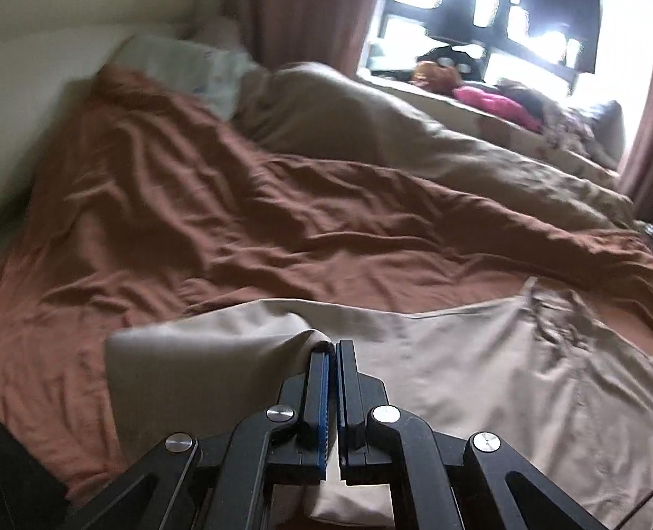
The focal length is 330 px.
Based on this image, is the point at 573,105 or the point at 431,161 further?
the point at 573,105

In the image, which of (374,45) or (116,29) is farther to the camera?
(374,45)

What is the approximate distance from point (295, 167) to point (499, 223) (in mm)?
446

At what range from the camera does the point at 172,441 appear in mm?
63

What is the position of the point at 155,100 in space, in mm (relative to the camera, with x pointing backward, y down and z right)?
(-546, -341, -357)

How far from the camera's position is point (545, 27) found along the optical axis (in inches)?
44.81

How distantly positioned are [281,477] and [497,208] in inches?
28.04

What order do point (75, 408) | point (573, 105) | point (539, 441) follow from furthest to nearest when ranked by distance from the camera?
point (573, 105) > point (539, 441) > point (75, 408)

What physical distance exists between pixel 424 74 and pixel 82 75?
1.58 metres

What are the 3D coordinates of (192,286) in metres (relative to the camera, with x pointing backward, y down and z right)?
(-0.420, 0.030, -0.184)

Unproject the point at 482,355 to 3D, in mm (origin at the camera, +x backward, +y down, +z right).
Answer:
(-397, 124, 214)

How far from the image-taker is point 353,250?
551mm

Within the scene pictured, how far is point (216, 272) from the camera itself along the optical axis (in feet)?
1.47

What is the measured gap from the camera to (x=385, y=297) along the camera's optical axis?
0.48 meters

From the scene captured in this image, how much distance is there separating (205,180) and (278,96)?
40.6cm

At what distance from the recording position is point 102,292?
36.3 centimetres

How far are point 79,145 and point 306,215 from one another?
46.8cm

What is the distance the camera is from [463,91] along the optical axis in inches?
54.76

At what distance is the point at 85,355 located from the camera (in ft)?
0.95

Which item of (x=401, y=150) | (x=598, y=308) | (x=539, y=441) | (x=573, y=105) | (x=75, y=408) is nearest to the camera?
(x=75, y=408)

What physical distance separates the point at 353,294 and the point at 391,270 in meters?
0.10

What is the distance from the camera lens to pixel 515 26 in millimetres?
1384
